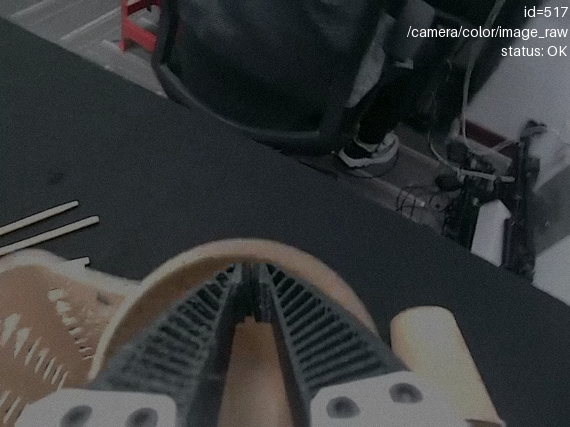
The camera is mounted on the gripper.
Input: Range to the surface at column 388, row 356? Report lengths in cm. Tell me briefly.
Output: 9 cm or so.
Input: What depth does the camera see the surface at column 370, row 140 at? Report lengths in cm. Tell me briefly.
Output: Around 136 cm.
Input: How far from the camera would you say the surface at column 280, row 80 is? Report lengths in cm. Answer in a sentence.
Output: It's 81 cm away.
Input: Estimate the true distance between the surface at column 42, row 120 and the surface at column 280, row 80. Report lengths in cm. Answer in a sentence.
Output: That's roughly 49 cm.
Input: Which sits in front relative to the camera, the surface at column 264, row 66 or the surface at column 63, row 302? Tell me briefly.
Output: Should be the surface at column 63, row 302.
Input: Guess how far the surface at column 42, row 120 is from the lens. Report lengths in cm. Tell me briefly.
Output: 43 cm from the camera.
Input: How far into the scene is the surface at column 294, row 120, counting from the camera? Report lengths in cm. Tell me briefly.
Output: Somewhere near 88 cm.
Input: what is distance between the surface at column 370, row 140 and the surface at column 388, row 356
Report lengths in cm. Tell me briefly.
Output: About 133 cm.
